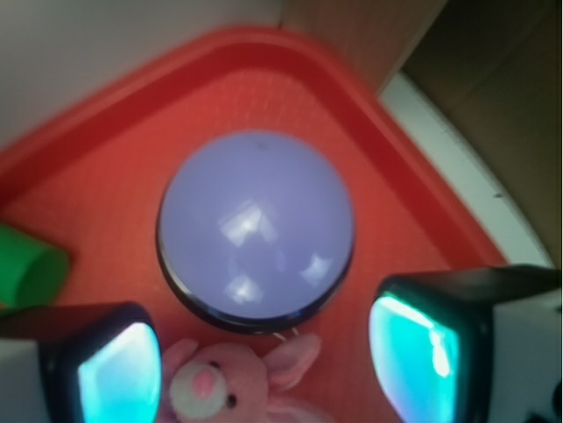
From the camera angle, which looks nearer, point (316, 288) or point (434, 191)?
point (316, 288)

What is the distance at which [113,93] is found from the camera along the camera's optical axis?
13.6cm

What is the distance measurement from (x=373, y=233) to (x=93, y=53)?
15.7 centimetres

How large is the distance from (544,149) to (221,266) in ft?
0.529

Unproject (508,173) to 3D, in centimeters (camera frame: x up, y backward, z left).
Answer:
(2.3, -15.0, -13.3)

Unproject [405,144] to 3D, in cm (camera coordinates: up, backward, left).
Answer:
(3.4, -13.6, -6.6)

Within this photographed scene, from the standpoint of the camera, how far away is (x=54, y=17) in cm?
10.5

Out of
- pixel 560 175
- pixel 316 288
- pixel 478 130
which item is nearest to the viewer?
pixel 316 288

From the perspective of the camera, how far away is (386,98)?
16.8 cm

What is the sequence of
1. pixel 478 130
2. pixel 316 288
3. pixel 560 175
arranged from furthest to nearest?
1. pixel 478 130
2. pixel 560 175
3. pixel 316 288

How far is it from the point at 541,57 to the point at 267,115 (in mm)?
127

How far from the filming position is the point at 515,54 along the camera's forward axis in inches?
4.56

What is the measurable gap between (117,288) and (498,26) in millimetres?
208

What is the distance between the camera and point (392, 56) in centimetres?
12.3

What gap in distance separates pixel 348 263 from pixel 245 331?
0.155 feet

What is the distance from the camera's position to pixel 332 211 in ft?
0.346

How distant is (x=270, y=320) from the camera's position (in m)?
0.100

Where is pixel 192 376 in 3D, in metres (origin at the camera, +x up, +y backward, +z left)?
(-0.052, -0.092, 0.024)

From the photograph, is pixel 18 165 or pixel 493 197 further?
pixel 493 197

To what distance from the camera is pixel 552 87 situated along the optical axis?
0.110 metres

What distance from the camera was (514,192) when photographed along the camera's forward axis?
153 millimetres

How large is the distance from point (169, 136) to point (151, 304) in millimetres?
83

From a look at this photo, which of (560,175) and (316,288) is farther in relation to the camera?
(560,175)
